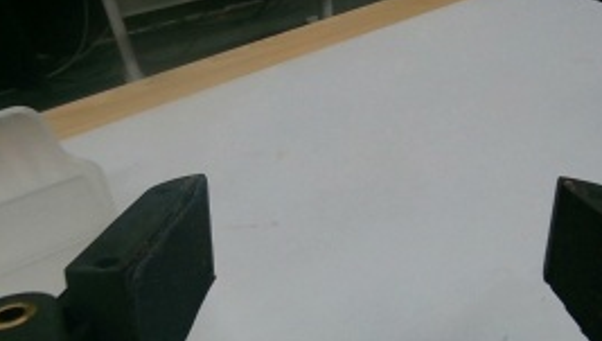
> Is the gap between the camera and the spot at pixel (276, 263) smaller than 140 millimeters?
no
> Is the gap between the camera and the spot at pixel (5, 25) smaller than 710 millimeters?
no
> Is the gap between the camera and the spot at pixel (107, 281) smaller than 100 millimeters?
yes
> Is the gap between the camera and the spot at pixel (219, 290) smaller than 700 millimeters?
yes
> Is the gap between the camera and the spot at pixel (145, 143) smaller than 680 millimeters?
yes
